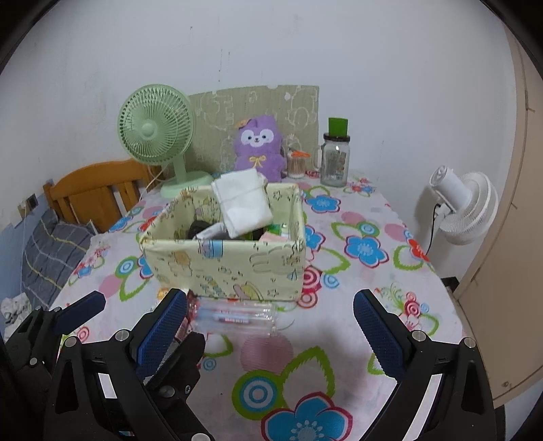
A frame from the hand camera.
### What's the range from the camera to the spot at pixel <237, 307> (m)? Round it. Return JSON.
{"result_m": 0.23}

### Which is further off, the spot at pixel <358, 123> or the spot at pixel <229, 277>? Return JSON.
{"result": "spot at pixel <358, 123>"}

### Where along the depth axis is the spot at pixel <109, 147>, counting from the camera (m)? Round it. Return JSON.
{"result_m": 0.61}

### Can you tell how far the spot at pixel <138, 169> is from the camera (m)? Round it. Return JSON.
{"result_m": 0.64}

### Distance of the spot at pixel <370, 129> from the lens (m)? Round it. Return JSON.
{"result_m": 0.56}

